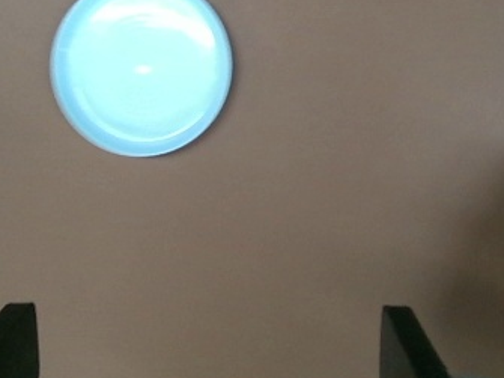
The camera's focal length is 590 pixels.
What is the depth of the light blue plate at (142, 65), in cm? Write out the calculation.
True span ≈ 18.6 cm
Edges: (51, 65), (230, 65)
Span in pixels = 230 - 51 = 179 px
Depth = focal length · true span / span in pixels = 590 · 18.6 / 179 = 61.3 cm
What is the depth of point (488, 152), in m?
0.59
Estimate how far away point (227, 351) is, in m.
0.62
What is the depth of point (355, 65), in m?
0.59
